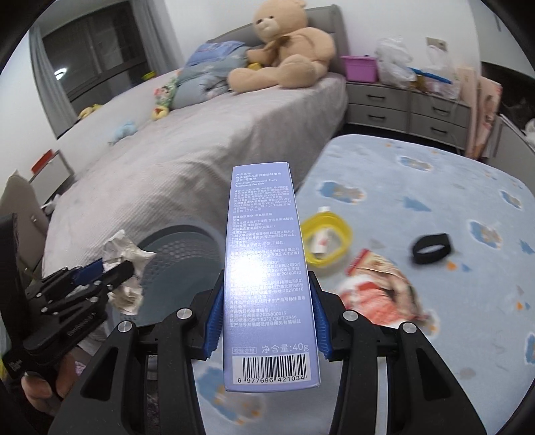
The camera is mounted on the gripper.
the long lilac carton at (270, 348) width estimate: 4 centimeters
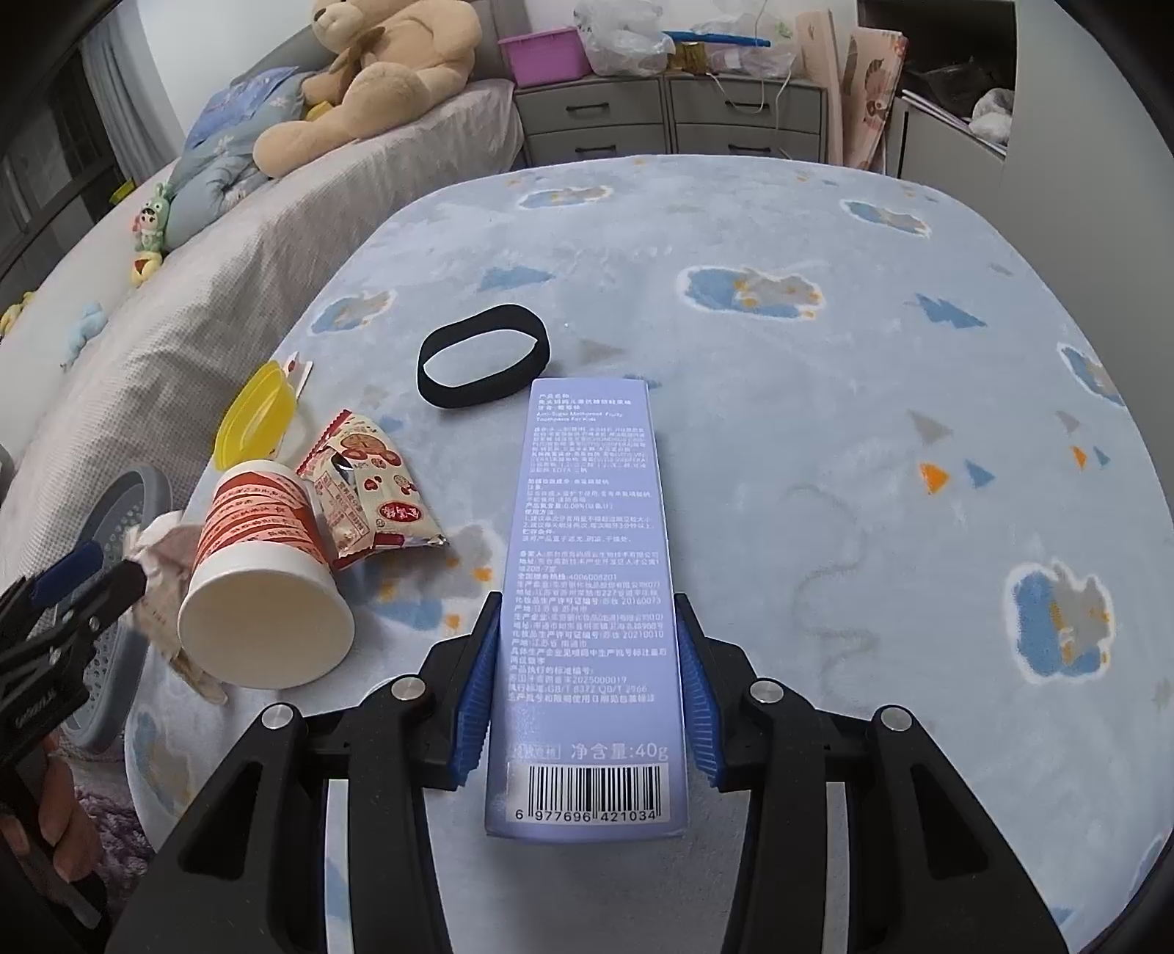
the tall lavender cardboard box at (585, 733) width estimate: 4 centimeters
